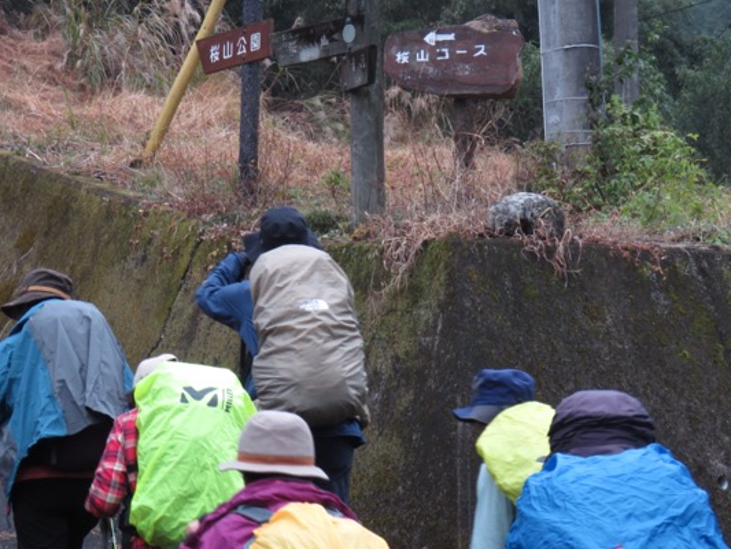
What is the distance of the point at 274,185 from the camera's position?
904cm

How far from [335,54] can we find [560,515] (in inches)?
204

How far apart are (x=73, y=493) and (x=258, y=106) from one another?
4.85 meters

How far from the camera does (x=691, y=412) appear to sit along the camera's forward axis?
6.89 metres

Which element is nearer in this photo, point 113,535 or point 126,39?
point 113,535

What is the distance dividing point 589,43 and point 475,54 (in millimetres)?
1841

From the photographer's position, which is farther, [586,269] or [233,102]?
[233,102]

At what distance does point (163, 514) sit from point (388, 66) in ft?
15.9

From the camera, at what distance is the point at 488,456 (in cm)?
389

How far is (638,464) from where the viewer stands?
120 inches

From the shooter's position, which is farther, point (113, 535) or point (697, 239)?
point (697, 239)

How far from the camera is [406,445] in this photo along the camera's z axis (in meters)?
6.50

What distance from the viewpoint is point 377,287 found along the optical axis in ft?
23.1

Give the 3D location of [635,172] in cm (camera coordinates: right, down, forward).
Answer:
(195, -74, 867)

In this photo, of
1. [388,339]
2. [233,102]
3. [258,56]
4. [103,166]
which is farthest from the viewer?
[233,102]

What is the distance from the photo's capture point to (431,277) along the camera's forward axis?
6749mm

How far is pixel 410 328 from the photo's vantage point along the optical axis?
675 centimetres

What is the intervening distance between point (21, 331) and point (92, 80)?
10361mm

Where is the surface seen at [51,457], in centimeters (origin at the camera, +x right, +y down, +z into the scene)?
(-120, 70, 449)

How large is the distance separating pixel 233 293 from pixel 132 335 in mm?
3315

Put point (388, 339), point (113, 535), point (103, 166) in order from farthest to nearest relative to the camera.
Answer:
1. point (103, 166)
2. point (388, 339)
3. point (113, 535)

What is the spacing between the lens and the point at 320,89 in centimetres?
1770

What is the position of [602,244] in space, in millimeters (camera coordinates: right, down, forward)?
(1411, -174, 7111)
